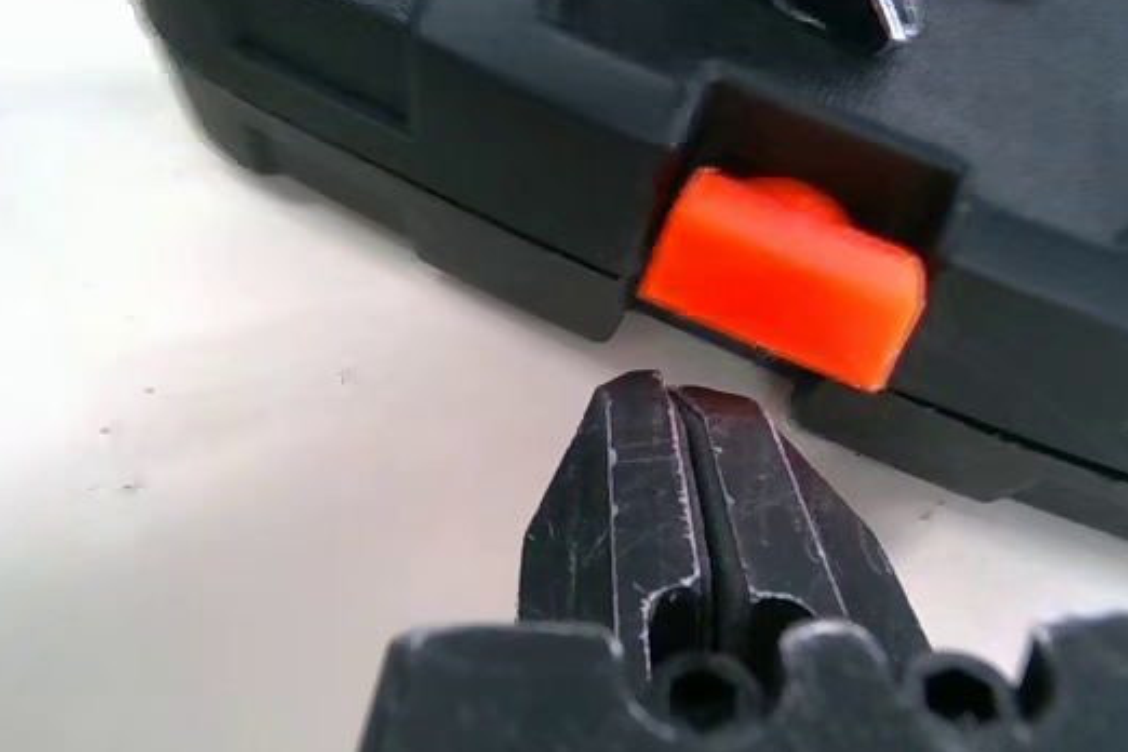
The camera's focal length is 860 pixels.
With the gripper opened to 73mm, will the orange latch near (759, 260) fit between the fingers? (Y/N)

Y

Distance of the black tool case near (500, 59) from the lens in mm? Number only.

113

